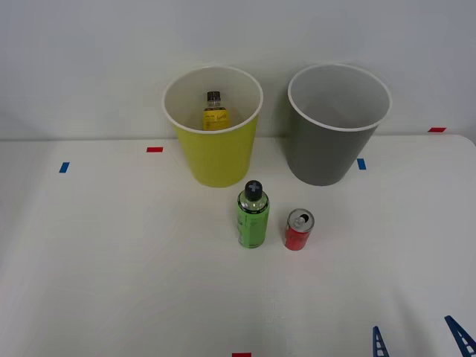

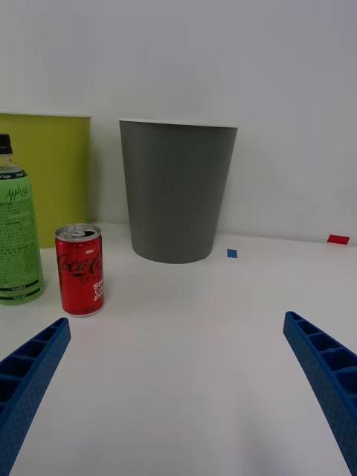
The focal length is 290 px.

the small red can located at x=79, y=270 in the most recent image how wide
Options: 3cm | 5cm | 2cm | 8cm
5cm
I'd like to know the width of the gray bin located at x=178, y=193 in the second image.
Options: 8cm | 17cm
17cm
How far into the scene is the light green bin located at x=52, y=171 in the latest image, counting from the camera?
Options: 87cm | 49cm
49cm
